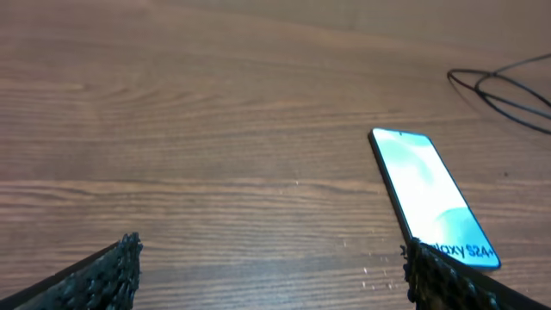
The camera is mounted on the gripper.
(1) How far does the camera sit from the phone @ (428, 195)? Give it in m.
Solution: Estimated at 0.262 metres.
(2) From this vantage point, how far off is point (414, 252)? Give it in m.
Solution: Roughly 0.092 metres.
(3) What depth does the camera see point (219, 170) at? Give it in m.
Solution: About 0.241 metres.
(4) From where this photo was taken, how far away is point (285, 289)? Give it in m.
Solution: It's roughly 0.184 metres from the lens.
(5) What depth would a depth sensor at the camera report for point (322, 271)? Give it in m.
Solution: About 0.198 metres.
